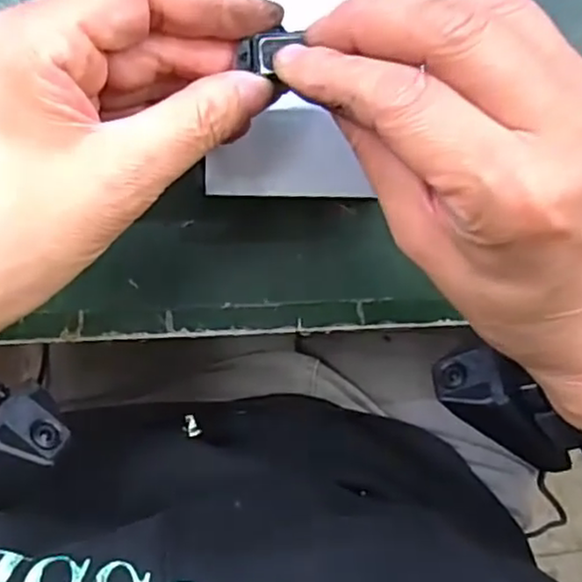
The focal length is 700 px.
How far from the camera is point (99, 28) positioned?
0.188m

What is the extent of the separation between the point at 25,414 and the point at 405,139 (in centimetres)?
15.7

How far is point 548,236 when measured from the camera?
18.7cm

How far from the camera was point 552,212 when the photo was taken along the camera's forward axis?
0.597 ft

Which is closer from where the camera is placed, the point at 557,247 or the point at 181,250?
the point at 557,247

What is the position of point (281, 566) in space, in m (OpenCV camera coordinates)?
(-0.004, 0.096, 0.250)

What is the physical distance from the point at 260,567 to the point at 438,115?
0.161 m

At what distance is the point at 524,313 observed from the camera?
214 millimetres

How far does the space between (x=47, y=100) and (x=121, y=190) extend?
3.2 centimetres

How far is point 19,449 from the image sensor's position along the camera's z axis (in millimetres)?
232

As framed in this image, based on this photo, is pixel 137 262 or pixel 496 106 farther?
pixel 137 262

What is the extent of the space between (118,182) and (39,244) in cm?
2.8

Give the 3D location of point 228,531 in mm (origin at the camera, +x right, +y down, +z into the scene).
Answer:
(-24, 90, 266)

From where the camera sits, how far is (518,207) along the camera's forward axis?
182 mm

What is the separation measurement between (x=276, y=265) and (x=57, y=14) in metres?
0.156

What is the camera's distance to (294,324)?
12.43 inches

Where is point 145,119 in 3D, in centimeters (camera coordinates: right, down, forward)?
(-4.3, -5.0, 20.1)

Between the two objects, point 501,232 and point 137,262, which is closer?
point 501,232

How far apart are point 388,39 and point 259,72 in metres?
0.045

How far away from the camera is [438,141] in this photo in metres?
0.184

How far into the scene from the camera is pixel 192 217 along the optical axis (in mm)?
303
